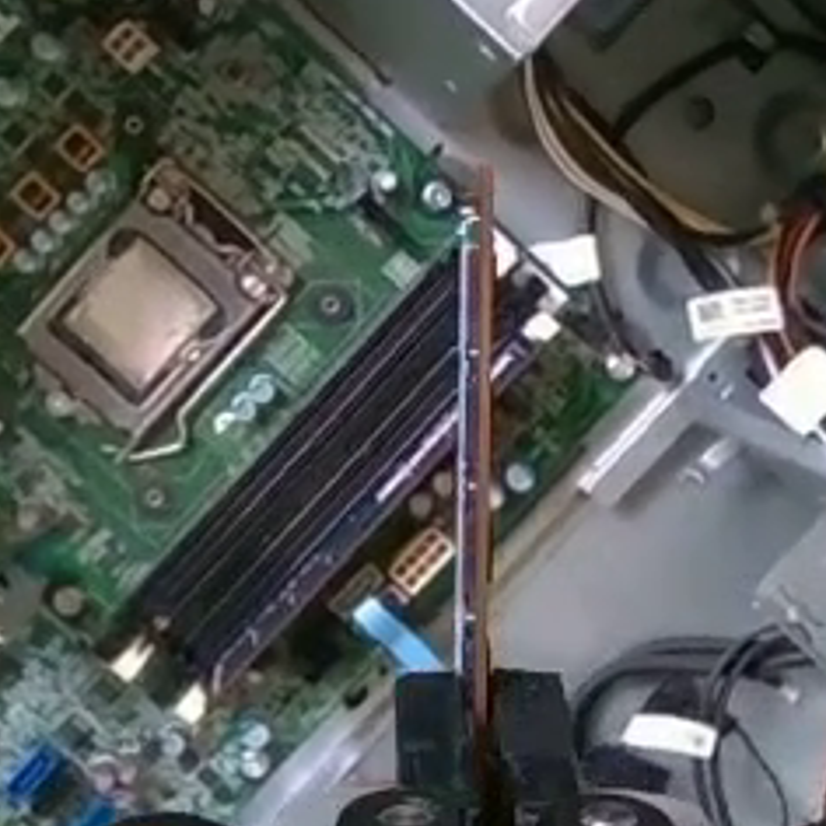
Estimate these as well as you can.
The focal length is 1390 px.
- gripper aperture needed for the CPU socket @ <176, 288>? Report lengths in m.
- 0.066 m
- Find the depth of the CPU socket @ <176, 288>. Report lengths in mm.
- 388 mm
